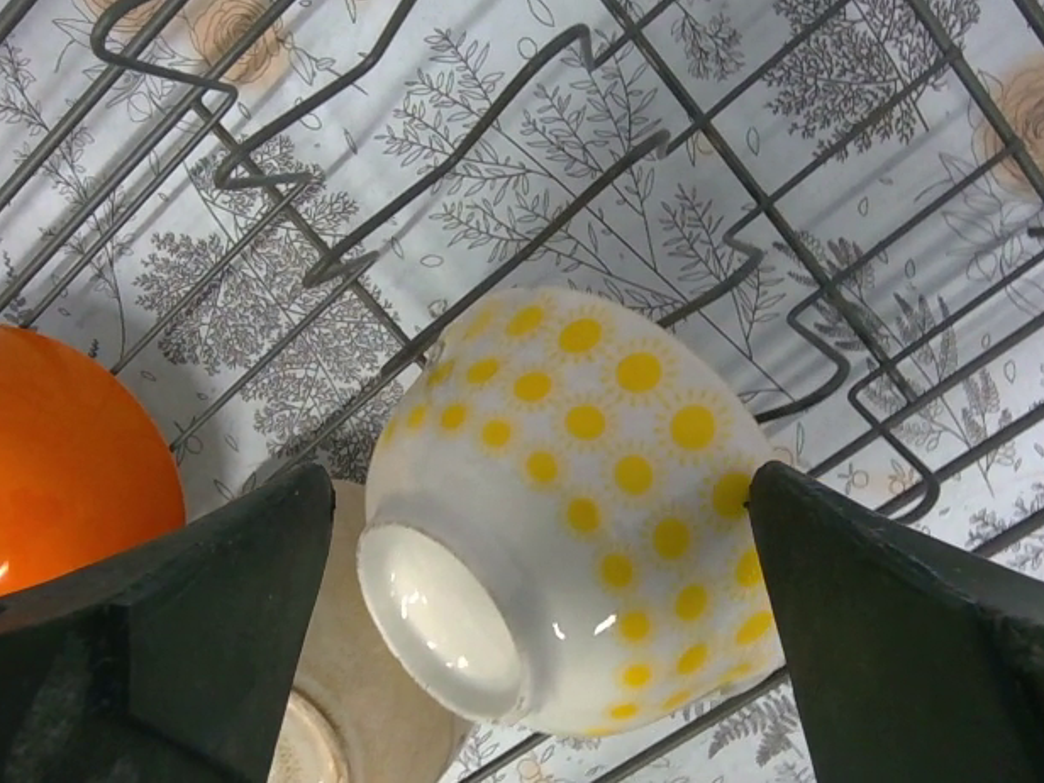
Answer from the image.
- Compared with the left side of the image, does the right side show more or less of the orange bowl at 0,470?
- less
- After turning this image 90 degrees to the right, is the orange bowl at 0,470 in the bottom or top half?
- top
